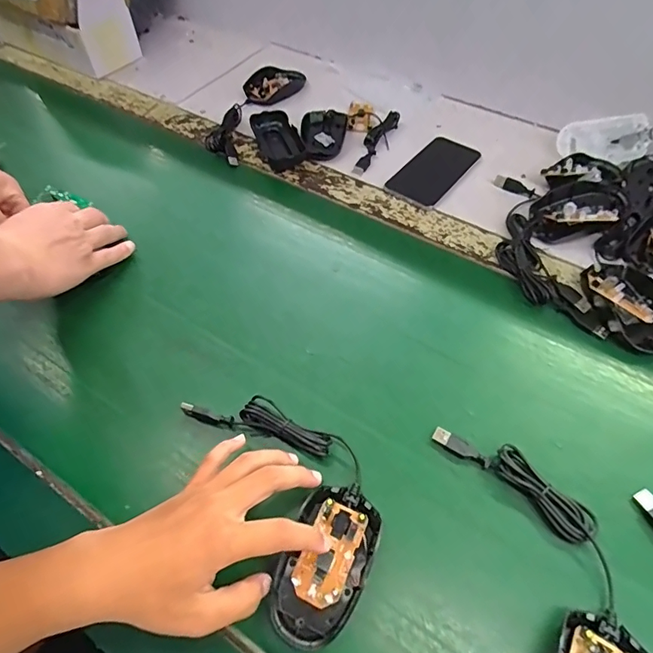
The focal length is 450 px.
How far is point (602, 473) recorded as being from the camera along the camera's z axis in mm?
377

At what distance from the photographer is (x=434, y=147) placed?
613 millimetres

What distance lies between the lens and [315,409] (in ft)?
1.33

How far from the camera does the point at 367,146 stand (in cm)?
60.4

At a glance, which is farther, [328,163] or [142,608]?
[328,163]

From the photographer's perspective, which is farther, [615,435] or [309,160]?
[309,160]

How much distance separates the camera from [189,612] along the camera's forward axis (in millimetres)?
277

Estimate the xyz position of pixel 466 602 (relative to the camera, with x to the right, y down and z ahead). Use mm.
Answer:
(101, 199, 334)

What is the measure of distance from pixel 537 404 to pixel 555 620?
16.0cm

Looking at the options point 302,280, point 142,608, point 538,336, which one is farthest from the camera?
point 302,280

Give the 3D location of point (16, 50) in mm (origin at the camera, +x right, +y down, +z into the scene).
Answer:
(-518, -462, 733)

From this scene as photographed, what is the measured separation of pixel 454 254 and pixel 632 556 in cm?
30.8

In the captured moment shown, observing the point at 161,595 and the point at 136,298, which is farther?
the point at 136,298

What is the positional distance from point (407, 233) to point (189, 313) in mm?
259

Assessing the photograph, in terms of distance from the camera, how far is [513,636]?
0.32 metres

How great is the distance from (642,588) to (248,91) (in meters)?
0.75

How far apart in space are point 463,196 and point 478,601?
433mm

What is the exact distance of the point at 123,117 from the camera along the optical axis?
2.165 ft

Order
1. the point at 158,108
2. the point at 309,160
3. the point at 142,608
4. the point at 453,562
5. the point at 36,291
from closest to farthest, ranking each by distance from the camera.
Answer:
1. the point at 142,608
2. the point at 453,562
3. the point at 36,291
4. the point at 309,160
5. the point at 158,108

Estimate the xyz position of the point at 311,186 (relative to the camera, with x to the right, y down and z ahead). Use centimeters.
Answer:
(-1.9, -17.8, 56.6)

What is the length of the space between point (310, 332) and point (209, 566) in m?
0.23

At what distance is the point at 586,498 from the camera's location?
0.36 metres

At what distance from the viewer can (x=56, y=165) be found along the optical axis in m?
0.60
